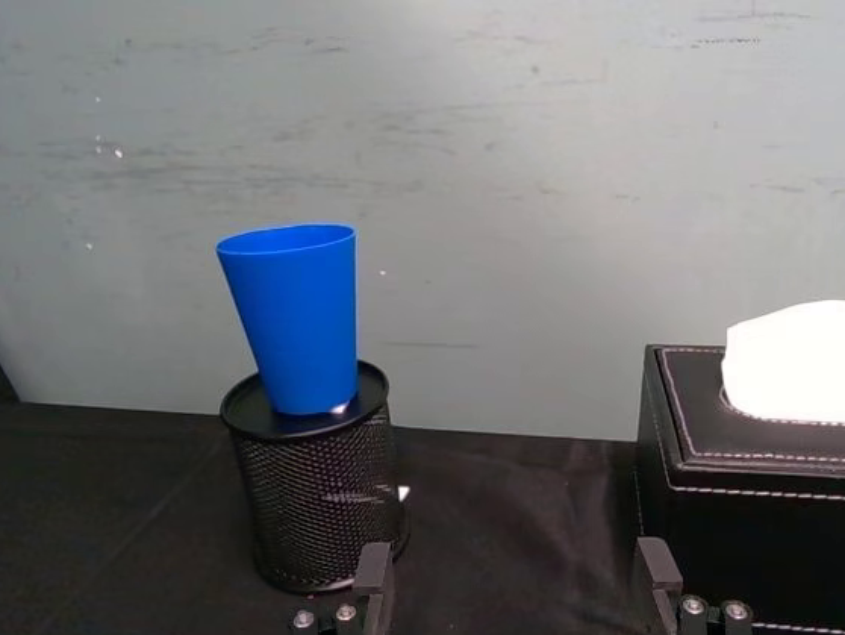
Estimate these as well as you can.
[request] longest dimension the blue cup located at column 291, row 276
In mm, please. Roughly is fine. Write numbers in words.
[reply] ninety-three millimetres
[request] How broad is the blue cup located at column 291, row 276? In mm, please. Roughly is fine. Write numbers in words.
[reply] fifty-one millimetres
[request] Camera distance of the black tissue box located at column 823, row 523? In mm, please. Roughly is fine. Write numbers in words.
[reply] two hundred forty millimetres
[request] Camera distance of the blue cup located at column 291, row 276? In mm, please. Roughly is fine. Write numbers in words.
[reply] two hundred fifty-one millimetres
